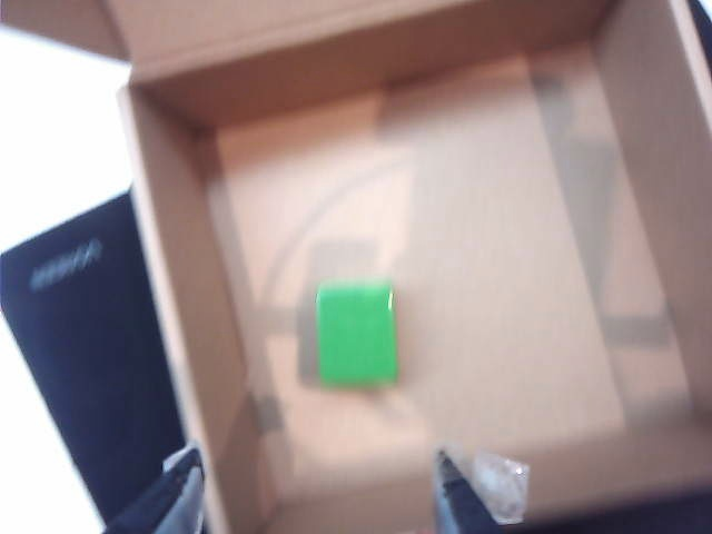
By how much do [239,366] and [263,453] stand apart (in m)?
0.041

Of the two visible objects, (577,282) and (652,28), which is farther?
(577,282)

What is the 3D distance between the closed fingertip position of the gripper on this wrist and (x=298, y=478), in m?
0.145

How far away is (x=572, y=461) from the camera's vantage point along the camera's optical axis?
0.688 ft

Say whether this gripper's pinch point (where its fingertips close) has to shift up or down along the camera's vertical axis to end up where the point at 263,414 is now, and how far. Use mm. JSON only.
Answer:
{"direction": "down", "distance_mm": 28}

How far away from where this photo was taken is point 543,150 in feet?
0.743

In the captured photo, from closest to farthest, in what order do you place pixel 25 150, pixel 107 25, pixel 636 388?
pixel 107 25 → pixel 636 388 → pixel 25 150

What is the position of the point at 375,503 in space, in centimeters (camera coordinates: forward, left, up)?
(20.5, -0.4, -9.5)

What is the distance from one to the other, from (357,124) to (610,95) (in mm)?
111

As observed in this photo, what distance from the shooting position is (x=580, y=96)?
8.93 inches

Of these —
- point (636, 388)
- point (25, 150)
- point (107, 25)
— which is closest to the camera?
point (107, 25)

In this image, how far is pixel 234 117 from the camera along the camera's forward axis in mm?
231

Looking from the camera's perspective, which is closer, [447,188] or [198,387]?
[198,387]

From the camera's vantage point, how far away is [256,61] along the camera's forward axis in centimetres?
18.9

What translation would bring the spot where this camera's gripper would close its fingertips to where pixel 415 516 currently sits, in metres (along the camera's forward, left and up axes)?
(0.093, -0.028, -0.054)

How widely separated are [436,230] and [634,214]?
8.6 centimetres

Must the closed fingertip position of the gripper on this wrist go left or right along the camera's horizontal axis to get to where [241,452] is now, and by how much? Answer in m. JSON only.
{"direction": "left", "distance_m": 0.040}

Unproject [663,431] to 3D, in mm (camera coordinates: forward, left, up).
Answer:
(215, -127, -69)

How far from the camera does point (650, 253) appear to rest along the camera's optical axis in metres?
0.222

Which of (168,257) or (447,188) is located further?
(447,188)

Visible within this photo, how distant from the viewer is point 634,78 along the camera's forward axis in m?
0.201

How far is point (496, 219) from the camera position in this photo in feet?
0.741

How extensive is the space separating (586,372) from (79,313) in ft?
0.760

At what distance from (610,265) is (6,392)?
285 mm

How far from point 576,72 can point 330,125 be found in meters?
0.113

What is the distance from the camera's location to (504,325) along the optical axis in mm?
223

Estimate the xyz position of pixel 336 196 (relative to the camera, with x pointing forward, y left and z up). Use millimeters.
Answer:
(231, 13, 33)
